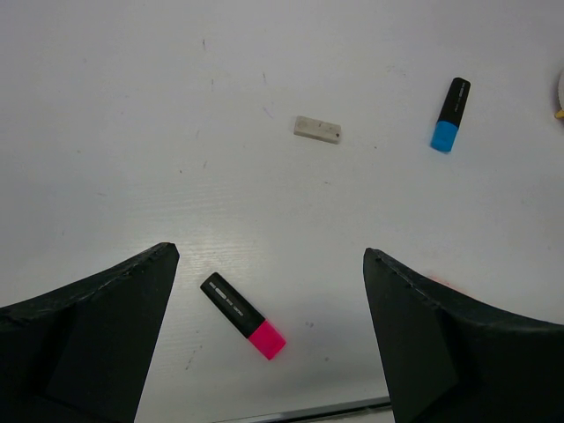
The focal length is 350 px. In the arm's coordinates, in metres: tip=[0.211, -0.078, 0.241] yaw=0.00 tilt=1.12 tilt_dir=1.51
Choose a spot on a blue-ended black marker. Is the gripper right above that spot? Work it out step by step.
Blue-ended black marker: pixel (455, 103)
Spot straight below the gripper: (251, 280)
Error right in the picture ≈ 0.247 m
Error up in the picture ≈ 0.220 m
Picture right, in the arm's axes = (cos(yaw), sin(yaw)) = (cos(0.00), sin(0.00)) = (1.000, 0.000)
Picture up, in the arm's axes = (-sin(yaw), cos(yaw)) = (0.000, 1.000)
Move = error right × picture right + error up × picture up = 0.247 × (1.000, 0.000) + 0.220 × (0.000, 1.000) = (0.247, 0.220) m
Goal = tip + move = (0.211, -0.078) + (0.247, 0.220) = (0.458, 0.142) m
Length of the move = √(0.247² + 0.220²) = 0.331 m
Lined up (within 0.02 m)? 0.331 ≥ 0.02, so no
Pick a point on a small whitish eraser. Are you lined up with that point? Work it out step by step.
Small whitish eraser: pixel (318, 129)
Spot straight below the gripper: (251, 280)
Error right in the picture ≈ 0.073 m
Error up in the picture ≈ 0.176 m
Picture right, in the arm's axes = (cos(yaw), sin(yaw)) = (cos(0.00), sin(0.00)) = (1.000, 0.000)
Picture up, in the arm's axes = (-sin(yaw), cos(yaw)) = (0.000, 1.000)
Move = error right × picture right + error up × picture up = 0.073 × (1.000, 0.000) + 0.176 × (0.000, 1.000) = (0.073, 0.176) m
Goal = tip + move = (0.211, -0.078) + (0.073, 0.176) = (0.284, 0.098) m
Length of the move = √(0.073² + 0.176²) = 0.191 m
Lined up (within 0.02 m)? 0.191 ≥ 0.02, so no
